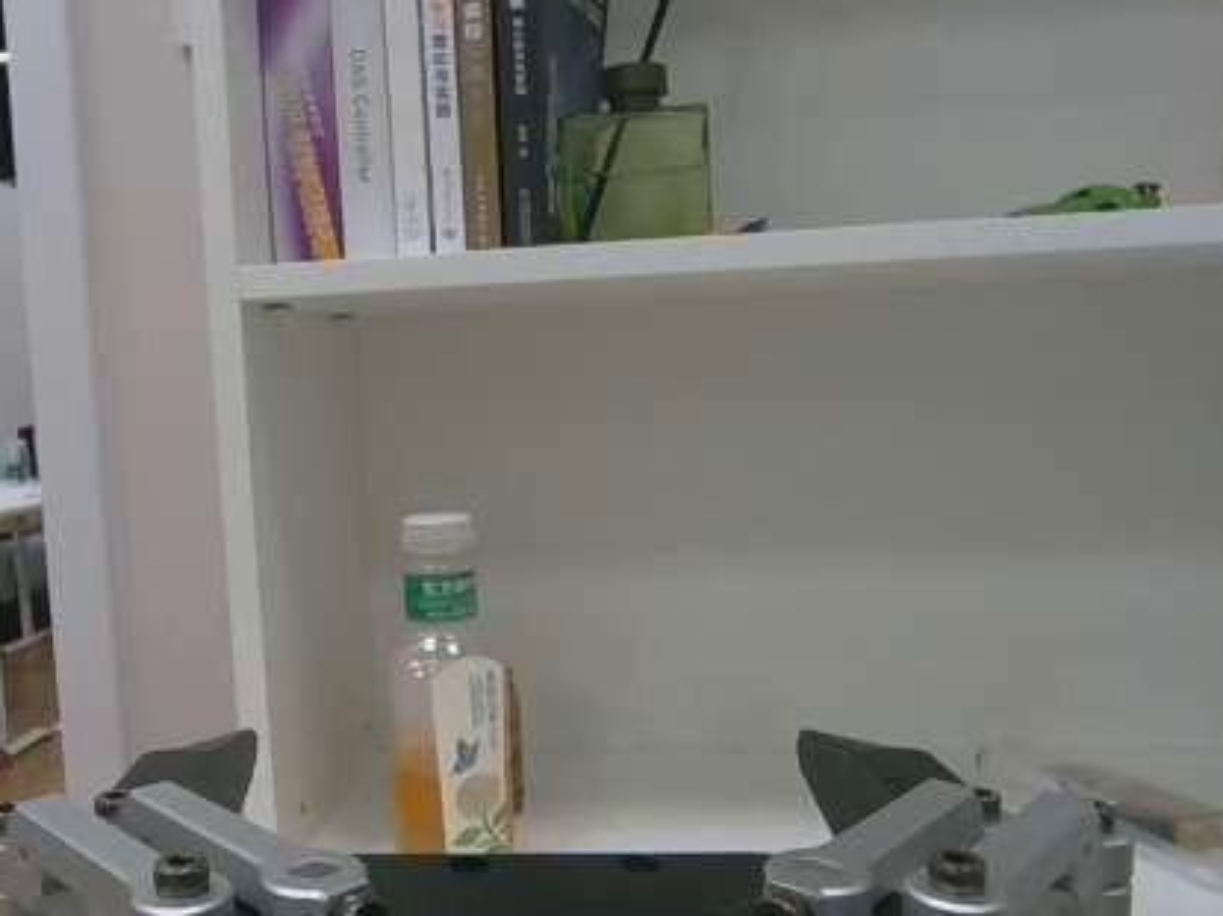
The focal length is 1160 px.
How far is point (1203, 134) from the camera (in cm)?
75.7
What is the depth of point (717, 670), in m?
0.846
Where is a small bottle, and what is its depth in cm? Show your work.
Pixel: (455, 743)
Opposite edges: (392, 684), (507, 681)
Size in pixels = √((507 − 392)² + (684 − 681)²) = 115 px
Actual size ≈ 6.4 cm
Depth = focal length × actual size ÷ size in pixels = 1160 × 6.4 ÷ 115 = 64.6 cm
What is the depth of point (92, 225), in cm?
89.2
